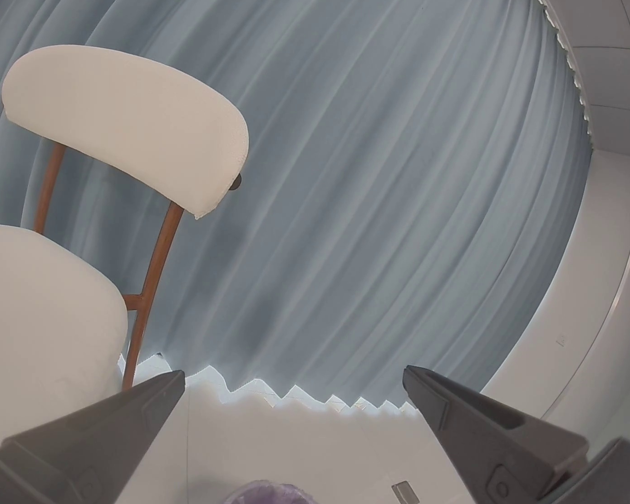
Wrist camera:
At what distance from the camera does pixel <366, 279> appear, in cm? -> 76.2
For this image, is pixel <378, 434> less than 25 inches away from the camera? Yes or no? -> no
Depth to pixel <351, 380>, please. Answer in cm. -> 95.7
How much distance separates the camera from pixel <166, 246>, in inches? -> 14.1
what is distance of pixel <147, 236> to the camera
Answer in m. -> 0.482
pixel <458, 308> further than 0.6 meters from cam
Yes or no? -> yes
